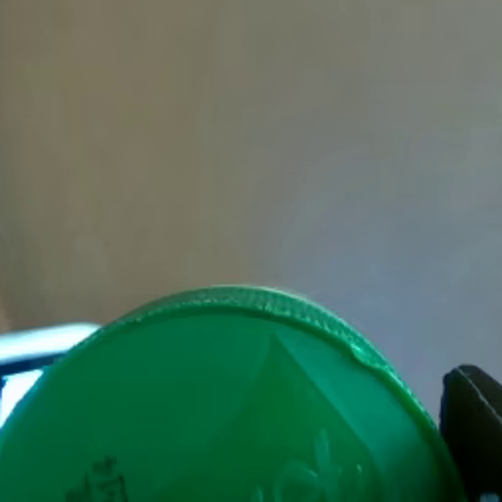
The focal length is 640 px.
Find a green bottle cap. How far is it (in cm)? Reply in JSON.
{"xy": [224, 414], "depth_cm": 7.6}
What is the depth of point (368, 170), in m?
0.24
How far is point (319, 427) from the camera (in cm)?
7.6
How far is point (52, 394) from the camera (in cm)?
7.8
